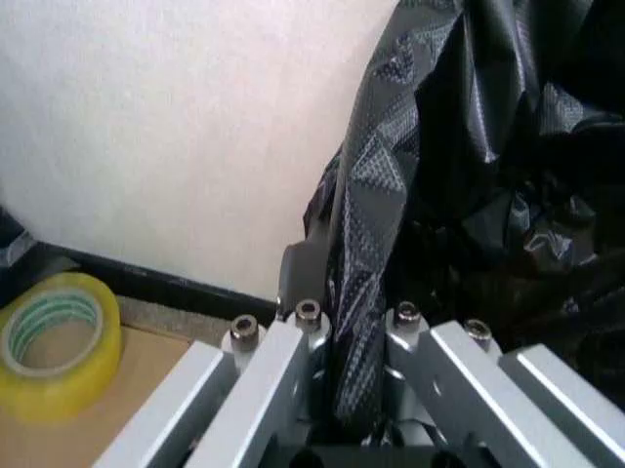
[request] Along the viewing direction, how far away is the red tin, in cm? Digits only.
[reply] No red tin in this image.
[request] Where in the image do you see the yellow tape roll, and how far from the camera (in cm)?
[reply] (59, 341), 35.5 centimetres
